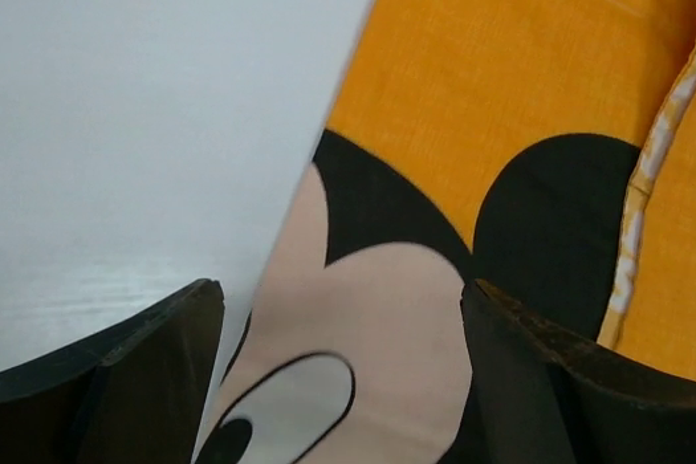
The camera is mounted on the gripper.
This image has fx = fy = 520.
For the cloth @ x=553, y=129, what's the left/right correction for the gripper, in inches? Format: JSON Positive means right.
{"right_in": 3.9}
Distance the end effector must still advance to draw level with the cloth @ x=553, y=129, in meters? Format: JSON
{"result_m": 0.114}
